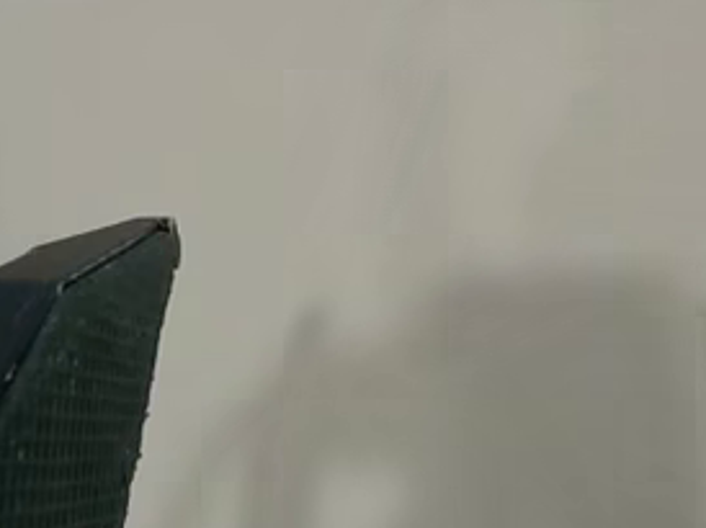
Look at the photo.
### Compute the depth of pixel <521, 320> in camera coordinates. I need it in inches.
~6.8 in

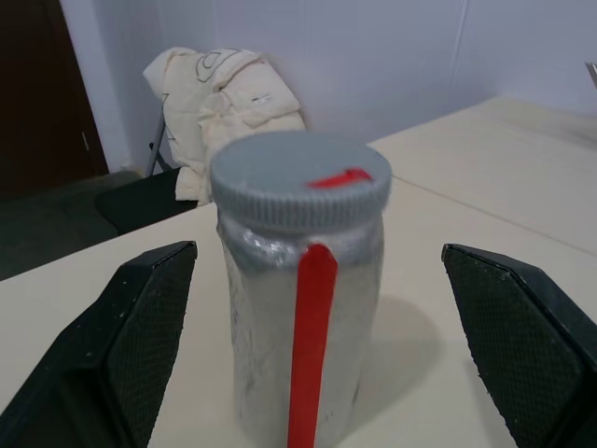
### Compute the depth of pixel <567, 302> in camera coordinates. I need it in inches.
~2.6 in

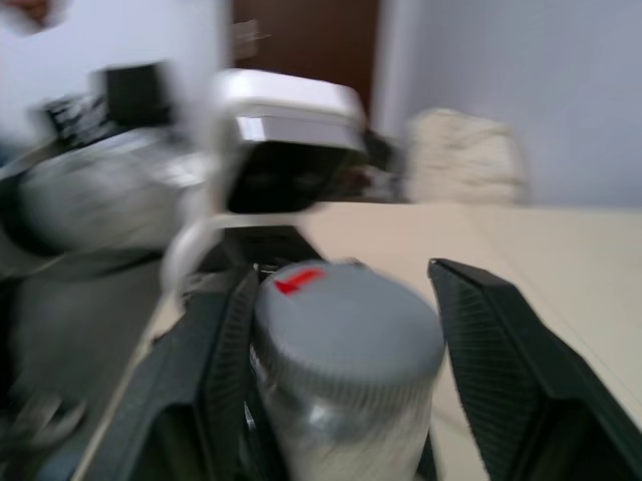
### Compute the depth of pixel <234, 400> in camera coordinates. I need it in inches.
~3.0 in

